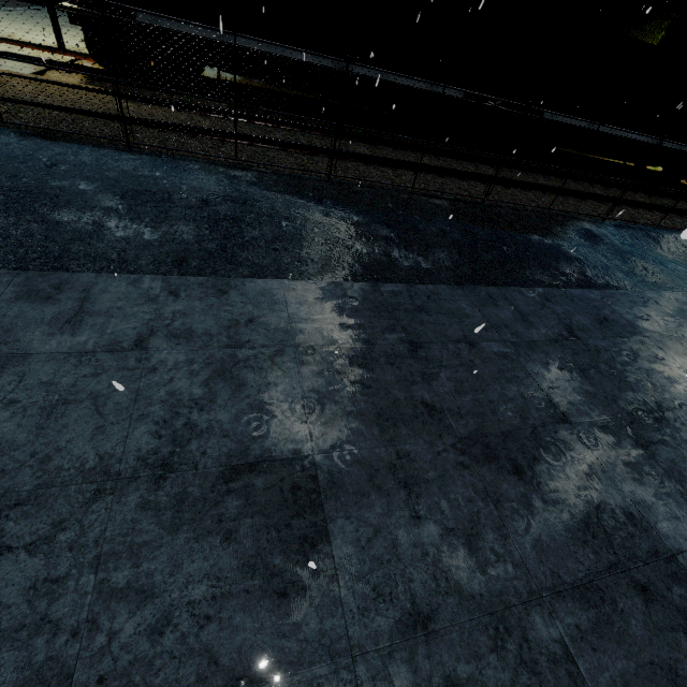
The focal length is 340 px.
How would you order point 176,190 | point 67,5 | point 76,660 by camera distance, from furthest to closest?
point 67,5
point 176,190
point 76,660

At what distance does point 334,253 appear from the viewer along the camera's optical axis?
610 centimetres

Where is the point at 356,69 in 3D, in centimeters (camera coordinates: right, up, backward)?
(42, 867, -1086)

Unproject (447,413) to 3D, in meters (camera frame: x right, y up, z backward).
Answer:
(1.02, -0.70, -3.40)

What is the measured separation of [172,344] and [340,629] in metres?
2.70

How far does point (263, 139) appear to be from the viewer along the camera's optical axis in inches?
322

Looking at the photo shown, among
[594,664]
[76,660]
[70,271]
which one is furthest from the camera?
[70,271]

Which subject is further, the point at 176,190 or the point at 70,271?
the point at 176,190

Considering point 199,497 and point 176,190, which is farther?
point 176,190

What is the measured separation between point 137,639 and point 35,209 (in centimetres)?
590

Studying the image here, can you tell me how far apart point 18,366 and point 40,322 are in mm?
555

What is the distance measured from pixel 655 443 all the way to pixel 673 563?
135 centimetres

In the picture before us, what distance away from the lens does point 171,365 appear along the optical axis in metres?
3.16

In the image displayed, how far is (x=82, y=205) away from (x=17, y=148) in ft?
7.47

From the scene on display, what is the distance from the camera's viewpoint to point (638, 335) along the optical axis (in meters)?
5.30

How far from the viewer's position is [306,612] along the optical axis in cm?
205

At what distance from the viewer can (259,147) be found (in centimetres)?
819

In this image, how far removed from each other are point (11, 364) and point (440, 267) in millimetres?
6148

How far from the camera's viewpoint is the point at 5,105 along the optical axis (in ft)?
22.2

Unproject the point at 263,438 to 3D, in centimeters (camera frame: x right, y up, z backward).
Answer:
(-66, -78, -281)

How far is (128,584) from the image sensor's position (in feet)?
6.52

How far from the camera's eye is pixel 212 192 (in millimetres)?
6355

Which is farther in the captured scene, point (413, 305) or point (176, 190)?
point (176, 190)
